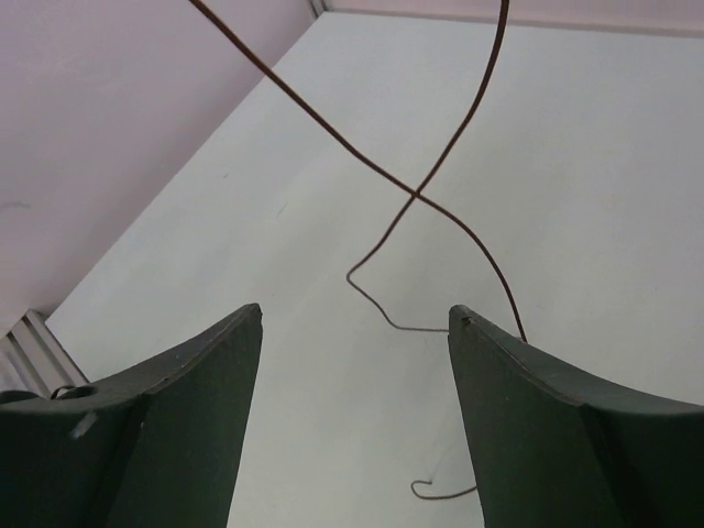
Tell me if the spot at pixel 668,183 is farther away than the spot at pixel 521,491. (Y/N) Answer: Y
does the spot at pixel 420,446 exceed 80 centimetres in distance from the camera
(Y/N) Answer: N
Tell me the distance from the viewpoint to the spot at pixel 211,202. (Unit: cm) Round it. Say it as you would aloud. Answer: sixty-two centimetres
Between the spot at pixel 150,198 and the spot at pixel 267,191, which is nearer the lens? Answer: the spot at pixel 267,191
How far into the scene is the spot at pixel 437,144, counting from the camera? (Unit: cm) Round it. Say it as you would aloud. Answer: fifty-three centimetres
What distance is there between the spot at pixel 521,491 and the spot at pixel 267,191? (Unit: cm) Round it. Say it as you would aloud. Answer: fifty-five centimetres
